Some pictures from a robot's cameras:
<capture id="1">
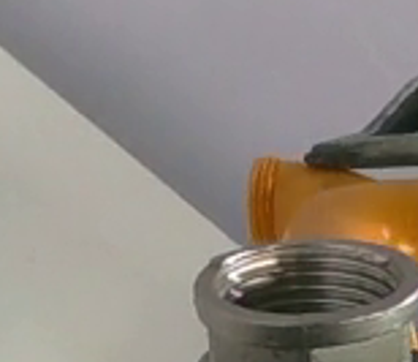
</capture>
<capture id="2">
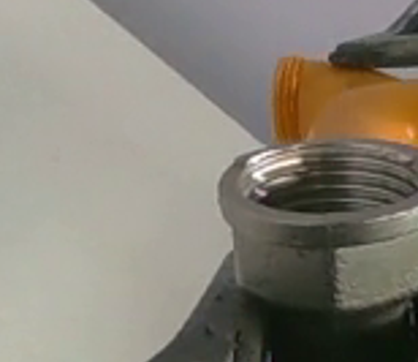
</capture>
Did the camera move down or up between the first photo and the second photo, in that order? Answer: Down
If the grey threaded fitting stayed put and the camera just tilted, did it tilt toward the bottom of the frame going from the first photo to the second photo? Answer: Yes
